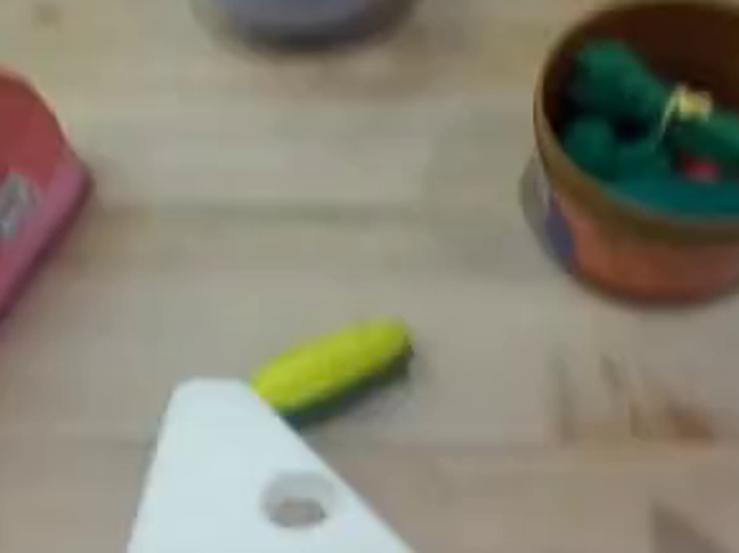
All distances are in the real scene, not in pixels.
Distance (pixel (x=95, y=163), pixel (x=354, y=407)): 21.7 cm
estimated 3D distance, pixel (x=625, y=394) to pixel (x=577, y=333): 3.9 cm
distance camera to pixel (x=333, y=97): 55.5 cm
